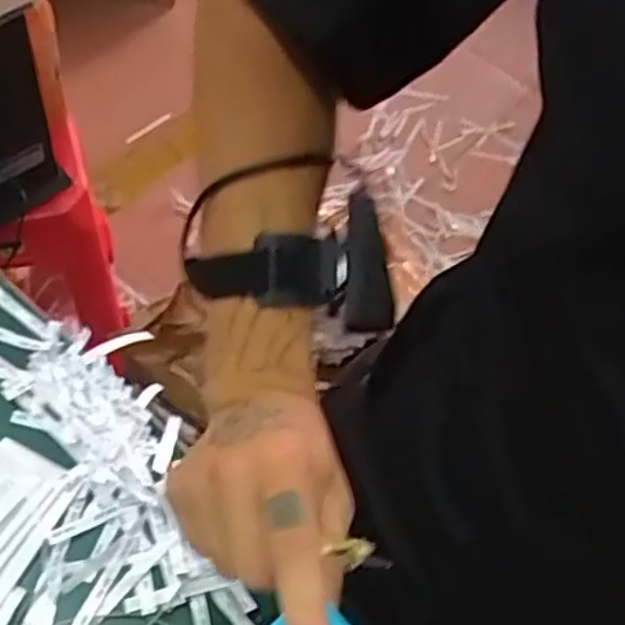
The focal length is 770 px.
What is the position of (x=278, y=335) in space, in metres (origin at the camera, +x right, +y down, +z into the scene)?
(-0.018, 0.014, 0.388)

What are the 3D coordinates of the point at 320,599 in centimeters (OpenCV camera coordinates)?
(0.4, 11.8, 30.3)

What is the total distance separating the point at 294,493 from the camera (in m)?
0.322

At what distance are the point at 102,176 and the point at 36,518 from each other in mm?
1314

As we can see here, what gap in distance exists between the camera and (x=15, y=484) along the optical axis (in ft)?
1.781

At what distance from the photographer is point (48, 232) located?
1.066 meters

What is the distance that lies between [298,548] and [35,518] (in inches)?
12.02

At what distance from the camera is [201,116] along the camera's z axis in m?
1.914

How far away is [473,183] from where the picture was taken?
1.924m

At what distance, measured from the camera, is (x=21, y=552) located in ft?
1.697

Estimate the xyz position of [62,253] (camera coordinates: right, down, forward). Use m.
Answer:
(-0.365, -0.081, 1.117)

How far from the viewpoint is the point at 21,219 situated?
1028mm

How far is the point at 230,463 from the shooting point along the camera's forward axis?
1.100 ft

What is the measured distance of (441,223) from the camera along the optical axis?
71.68 inches
